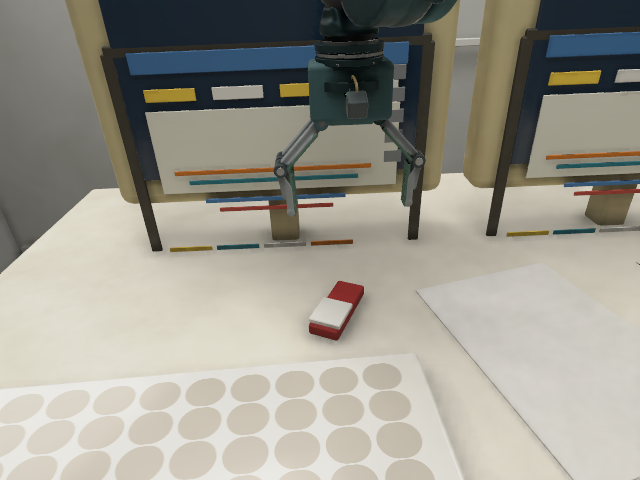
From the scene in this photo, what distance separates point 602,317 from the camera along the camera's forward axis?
0.680 metres

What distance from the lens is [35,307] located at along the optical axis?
2.498ft

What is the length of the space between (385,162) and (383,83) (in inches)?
11.48

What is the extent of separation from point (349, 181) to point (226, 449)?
53.3 centimetres

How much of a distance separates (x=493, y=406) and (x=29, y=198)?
2.443 m

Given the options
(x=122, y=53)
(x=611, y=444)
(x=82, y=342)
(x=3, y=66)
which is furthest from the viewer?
(x=3, y=66)

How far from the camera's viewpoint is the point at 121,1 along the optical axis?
2.251ft

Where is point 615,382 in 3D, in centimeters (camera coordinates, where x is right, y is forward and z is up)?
(39.2, 56.9, -18.9)

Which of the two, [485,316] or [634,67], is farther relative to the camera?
[634,67]

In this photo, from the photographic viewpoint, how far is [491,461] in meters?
0.483

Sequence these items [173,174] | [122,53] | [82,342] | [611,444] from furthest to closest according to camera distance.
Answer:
1. [173,174]
2. [122,53]
3. [82,342]
4. [611,444]

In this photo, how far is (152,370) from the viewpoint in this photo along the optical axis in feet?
2.037

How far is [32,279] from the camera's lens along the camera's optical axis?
0.840m

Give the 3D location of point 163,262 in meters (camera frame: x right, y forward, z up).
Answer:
(-0.321, 0.877, -0.046)

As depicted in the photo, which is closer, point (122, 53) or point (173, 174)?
point (122, 53)

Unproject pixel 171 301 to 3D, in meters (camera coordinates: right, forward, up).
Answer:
(-0.264, 0.762, -0.109)

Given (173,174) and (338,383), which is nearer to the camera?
(338,383)

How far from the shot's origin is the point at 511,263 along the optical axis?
0.828 m

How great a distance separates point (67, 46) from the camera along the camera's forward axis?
6.147 ft

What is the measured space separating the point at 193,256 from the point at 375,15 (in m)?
0.626

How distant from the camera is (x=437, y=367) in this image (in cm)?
60.6

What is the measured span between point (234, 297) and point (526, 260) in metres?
0.564

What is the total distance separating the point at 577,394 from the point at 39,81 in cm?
231.1
